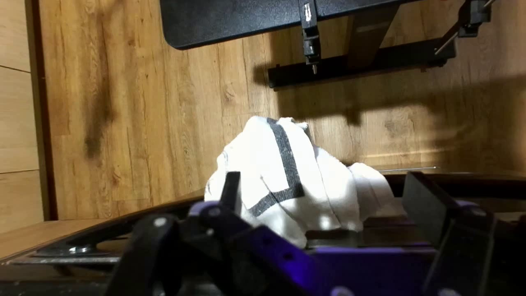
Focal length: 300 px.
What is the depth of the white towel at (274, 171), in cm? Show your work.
Physical size ≈ 15.7 cm
Endpoints: (226, 146), (365, 218)
Apparent size = √((365 − 226)² + (218 − 146)²) = 157 px
Distance from the camera = focal length × physical size / apparent size = 300 × 15.7 / 157 = 30.0 cm
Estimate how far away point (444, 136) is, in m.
1.046
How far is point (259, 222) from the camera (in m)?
0.287
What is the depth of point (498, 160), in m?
1.014
